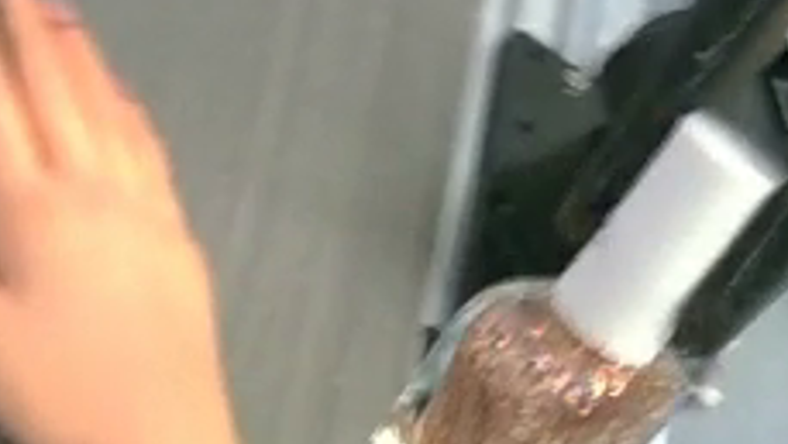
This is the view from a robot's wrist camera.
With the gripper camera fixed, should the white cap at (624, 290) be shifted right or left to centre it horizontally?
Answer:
left
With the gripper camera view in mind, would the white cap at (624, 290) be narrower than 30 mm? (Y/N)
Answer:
Y
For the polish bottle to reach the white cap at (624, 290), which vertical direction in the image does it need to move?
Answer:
up
